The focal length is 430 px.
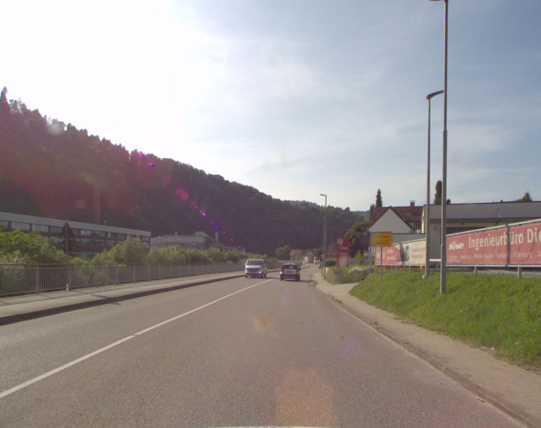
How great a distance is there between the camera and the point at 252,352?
6809 mm

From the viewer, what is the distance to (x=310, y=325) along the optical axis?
10058 mm

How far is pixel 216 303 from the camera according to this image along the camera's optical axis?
15.3 m

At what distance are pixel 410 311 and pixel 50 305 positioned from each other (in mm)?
10403

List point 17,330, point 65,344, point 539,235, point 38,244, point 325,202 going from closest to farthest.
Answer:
point 65,344 → point 17,330 → point 539,235 → point 325,202 → point 38,244

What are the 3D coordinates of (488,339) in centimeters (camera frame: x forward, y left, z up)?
(746, -379, -218)

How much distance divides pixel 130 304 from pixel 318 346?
8.84 metres

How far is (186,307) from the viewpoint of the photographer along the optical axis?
1398 cm

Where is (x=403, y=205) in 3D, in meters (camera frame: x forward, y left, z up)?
(76.10, -22.83, 1.24)

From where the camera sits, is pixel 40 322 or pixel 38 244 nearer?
pixel 40 322

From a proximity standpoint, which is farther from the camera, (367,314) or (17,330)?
(367,314)

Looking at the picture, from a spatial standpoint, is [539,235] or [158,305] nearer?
[539,235]

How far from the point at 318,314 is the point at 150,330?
553 cm

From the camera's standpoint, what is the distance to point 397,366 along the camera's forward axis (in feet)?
20.0

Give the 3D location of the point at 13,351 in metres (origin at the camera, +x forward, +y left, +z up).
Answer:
(6.72, 4.25, -2.23)

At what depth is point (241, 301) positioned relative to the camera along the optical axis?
646 inches

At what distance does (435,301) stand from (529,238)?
2632 millimetres

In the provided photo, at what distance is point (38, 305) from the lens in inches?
469

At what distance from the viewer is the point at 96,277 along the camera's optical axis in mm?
21327

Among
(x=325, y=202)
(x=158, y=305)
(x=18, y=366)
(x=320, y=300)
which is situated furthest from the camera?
(x=325, y=202)

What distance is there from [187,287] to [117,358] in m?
18.0

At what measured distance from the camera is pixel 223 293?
1977cm

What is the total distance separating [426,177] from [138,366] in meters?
12.1
